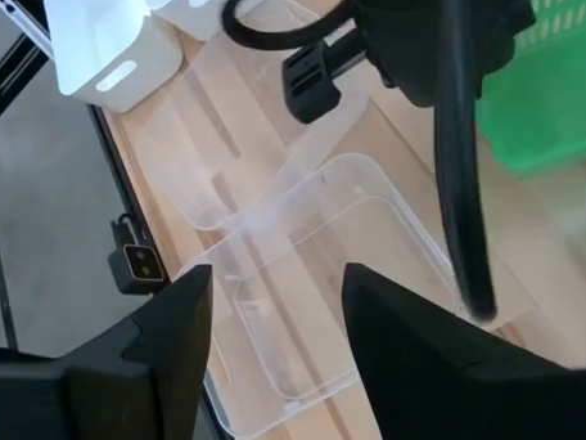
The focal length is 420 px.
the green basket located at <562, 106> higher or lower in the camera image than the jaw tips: Higher.
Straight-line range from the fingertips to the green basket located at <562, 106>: 12 inches.
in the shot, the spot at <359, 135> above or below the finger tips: Above.
